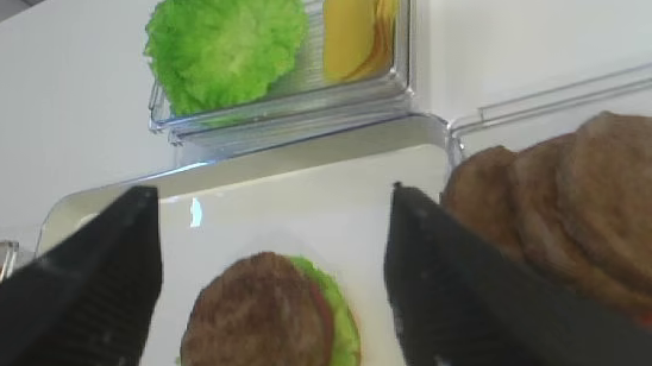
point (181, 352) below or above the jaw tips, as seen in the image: below
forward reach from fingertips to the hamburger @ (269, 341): 0.149 m
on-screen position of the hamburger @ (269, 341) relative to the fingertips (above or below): below
